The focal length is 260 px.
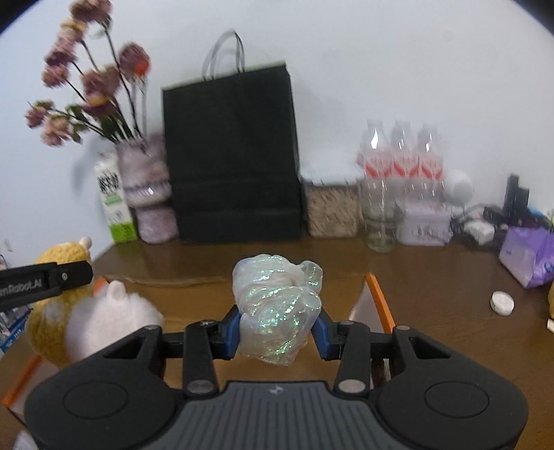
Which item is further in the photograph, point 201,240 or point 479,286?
point 201,240

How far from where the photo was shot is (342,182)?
0.429m

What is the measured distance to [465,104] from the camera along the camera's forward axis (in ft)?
1.291

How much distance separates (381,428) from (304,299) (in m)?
0.084

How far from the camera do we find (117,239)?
0.566 m

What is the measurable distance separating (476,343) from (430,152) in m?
0.391

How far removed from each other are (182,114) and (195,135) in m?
0.052

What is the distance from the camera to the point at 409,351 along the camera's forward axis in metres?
0.069

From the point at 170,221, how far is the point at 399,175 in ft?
1.631

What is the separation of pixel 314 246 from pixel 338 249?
44 mm

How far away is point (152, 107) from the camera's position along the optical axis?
1.621 feet

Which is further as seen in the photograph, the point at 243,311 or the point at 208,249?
the point at 208,249

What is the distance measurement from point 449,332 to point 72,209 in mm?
1037

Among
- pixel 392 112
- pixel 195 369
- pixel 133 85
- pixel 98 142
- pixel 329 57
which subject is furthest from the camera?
pixel 98 142

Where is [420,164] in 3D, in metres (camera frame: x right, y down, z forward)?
(0.293, -0.176, 0.448)

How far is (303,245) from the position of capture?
472mm

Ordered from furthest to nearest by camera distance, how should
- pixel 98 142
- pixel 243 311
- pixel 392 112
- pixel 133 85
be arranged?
pixel 98 142
pixel 392 112
pixel 133 85
pixel 243 311

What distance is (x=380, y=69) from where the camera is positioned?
403 millimetres

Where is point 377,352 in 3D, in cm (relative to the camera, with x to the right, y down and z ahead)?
(3.7, 3.8, 8.5)

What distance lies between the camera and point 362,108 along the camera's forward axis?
452 mm

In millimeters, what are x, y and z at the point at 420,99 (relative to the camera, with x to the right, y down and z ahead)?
(303, -321, 417)

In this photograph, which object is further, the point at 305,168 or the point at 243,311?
the point at 305,168

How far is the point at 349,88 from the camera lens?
0.436 m
